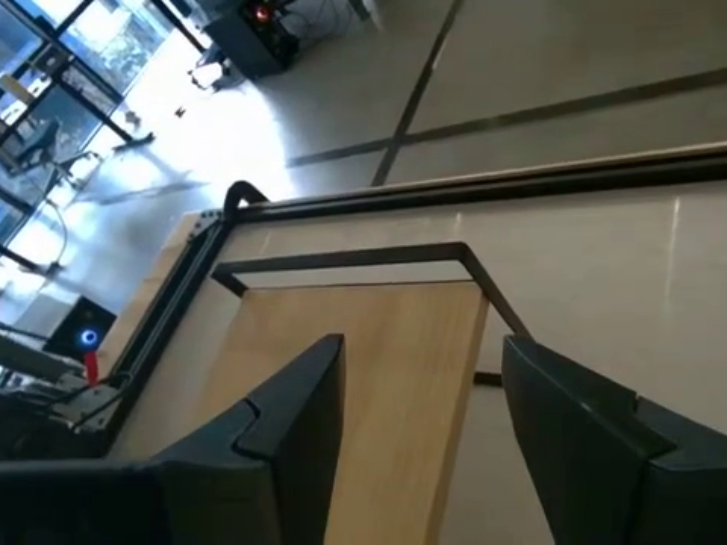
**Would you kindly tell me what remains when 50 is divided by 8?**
The remainder is 2.

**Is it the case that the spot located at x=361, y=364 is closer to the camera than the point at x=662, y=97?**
yep

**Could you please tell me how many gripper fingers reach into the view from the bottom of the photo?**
Two gripper fingers reach into the view.

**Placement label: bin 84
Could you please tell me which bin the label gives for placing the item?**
Bin 84

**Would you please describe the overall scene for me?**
A robot's dark gripper is held over a pale tabletop with a dark frame along its edges, where a light wooden board lies beside a black strip. Beyond the table is a shiny floor with dark lines crossing it. Bright light comes in through large windows at the upper left, near some equipment.

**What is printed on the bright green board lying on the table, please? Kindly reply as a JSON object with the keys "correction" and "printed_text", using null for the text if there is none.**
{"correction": "The board is light wood-coloured, not bright green.", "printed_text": null}

